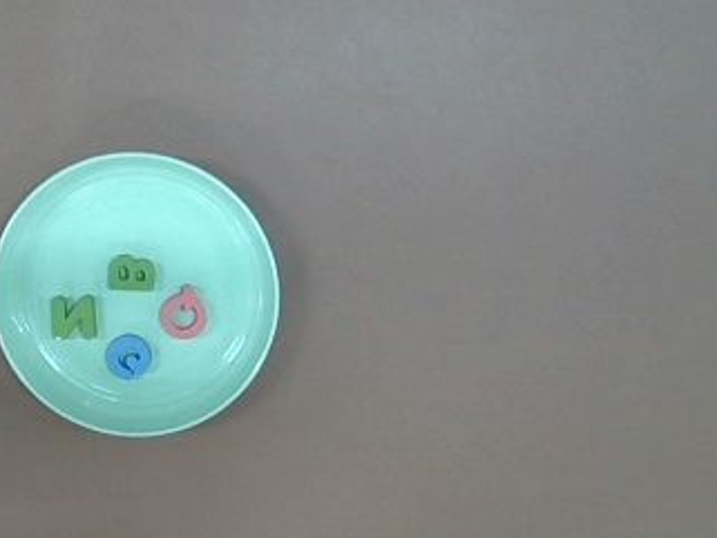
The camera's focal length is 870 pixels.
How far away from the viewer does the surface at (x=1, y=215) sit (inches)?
22.9 inches
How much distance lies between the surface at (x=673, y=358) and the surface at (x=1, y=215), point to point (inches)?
19.4 inches
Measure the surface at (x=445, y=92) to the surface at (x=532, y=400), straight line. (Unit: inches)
9.1 inches
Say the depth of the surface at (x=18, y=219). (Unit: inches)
22.0 inches
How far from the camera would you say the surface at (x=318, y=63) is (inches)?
23.4 inches
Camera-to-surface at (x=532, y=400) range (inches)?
25.6 inches
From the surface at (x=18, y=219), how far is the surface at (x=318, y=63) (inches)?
9.0 inches
